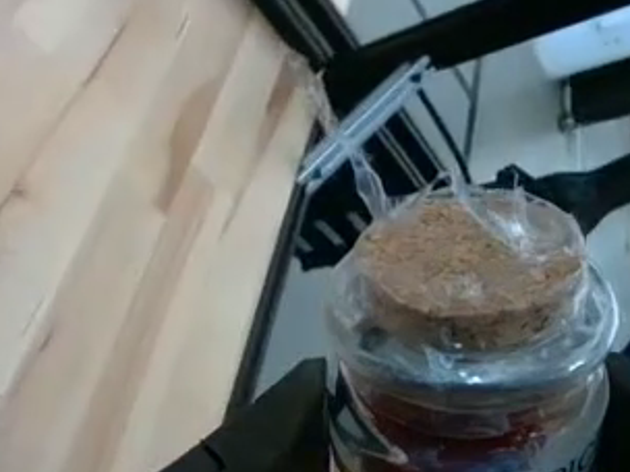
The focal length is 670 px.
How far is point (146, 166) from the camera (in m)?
0.424
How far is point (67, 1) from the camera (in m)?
0.392
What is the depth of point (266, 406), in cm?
8.5
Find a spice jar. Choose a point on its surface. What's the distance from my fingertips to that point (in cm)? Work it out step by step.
Where the fingertips would meet: at (455, 384), depth ≈ 11.0 cm
Spice jar: at (473, 315), depth ≈ 7.6 cm
Ahead = object depth - fingertip depth = 7.6 - 11.0 = -3.4 cm
Right of the fingertips ≈ -0.1 cm
Down from the fingertips ≈ -1.4 cm
Total distance = sqrt(ahead^2 + right^2 + down^2) = sqrt((-3.4)^2 + (-0.1)^2 + (-1.4)^2) = 3.7 cm
